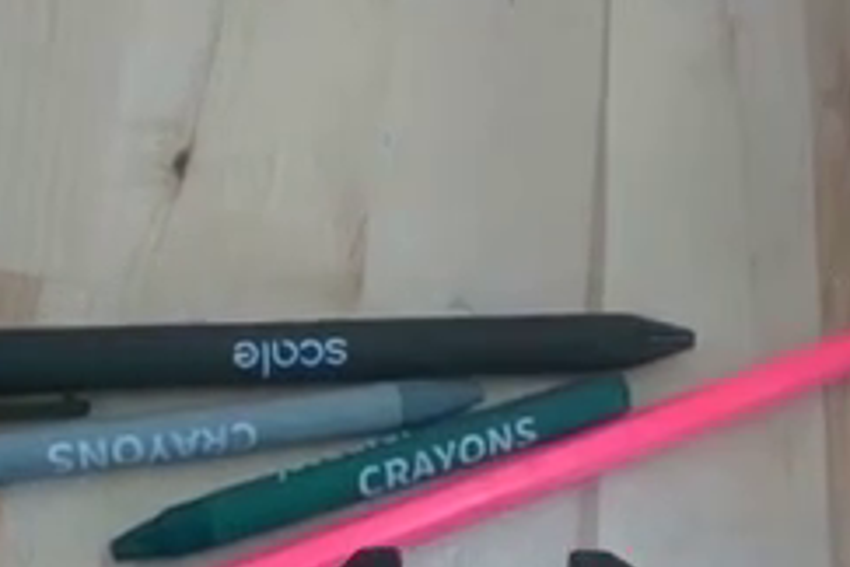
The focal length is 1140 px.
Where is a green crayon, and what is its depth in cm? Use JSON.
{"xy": [376, 474], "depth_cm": 18.0}
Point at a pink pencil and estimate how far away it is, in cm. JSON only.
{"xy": [568, 463], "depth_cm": 19.0}
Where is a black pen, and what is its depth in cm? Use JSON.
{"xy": [236, 348], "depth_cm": 17.9}
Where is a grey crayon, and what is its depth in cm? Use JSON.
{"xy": [201, 446], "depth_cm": 17.6}
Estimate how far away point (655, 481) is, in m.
0.20
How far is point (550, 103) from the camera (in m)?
0.22
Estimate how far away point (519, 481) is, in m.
0.19
